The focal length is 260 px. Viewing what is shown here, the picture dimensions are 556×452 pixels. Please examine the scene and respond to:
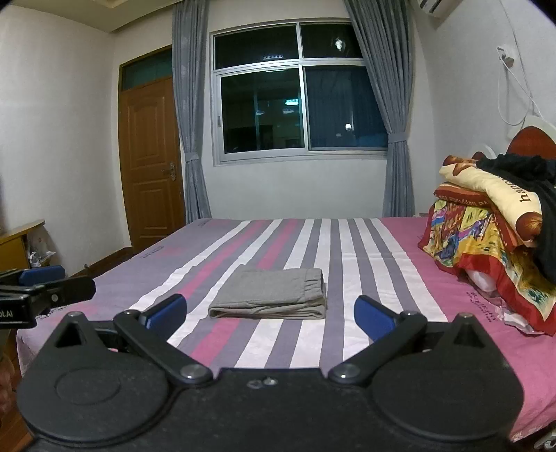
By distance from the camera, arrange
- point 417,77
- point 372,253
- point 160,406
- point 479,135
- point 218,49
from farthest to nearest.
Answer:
1. point 218,49
2. point 417,77
3. point 479,135
4. point 372,253
5. point 160,406

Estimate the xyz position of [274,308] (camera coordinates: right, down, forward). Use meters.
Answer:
(0.013, 0.169, 0.603)

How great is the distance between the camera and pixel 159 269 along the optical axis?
90.5cm

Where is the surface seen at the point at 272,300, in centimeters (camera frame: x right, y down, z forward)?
(0.8, 15.0, 60.6)

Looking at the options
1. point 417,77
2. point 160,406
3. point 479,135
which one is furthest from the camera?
point 417,77

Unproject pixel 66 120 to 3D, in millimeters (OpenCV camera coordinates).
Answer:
(-1842, -1068, 1621)

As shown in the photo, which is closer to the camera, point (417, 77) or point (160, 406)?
point (160, 406)

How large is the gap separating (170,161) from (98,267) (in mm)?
1258

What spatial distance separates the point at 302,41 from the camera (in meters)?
1.855

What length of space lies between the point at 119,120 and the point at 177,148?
34.14 inches

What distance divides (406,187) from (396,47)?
1.293 m

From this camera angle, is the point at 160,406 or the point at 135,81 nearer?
the point at 160,406

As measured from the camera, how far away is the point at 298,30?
5.917 feet

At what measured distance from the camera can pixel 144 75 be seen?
81.50 inches

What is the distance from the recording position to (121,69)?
2040 mm

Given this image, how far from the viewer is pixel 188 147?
6.795ft

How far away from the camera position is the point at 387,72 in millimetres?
1692

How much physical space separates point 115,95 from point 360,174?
2.642 m

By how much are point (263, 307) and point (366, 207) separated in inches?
70.18

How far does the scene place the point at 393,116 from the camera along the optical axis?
1803 millimetres

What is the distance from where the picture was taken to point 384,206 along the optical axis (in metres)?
2.058

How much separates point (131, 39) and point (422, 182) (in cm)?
337.6

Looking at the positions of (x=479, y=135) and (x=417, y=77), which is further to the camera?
(x=417, y=77)
